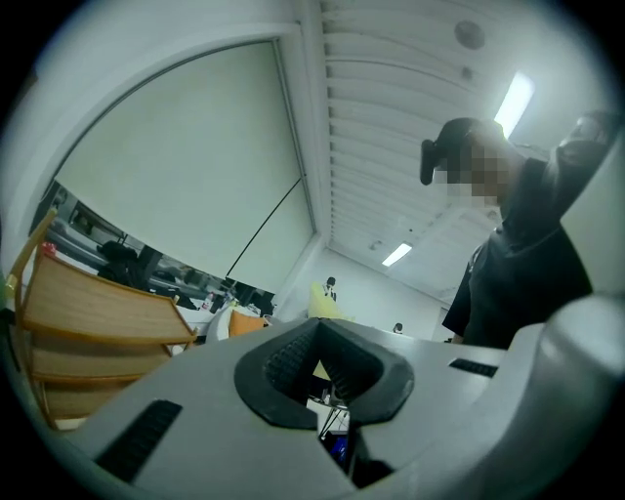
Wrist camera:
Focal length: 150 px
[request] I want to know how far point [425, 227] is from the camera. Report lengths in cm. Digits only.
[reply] 210.7
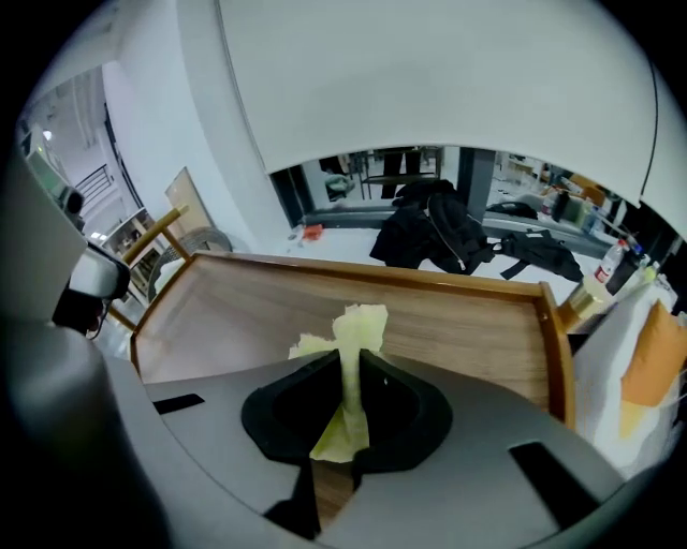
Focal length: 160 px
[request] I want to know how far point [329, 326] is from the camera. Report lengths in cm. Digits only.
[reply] 13.5
